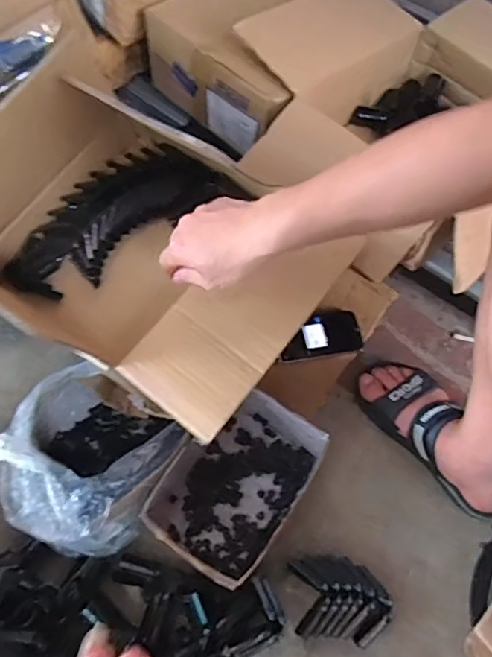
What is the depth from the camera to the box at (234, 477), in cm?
65.9
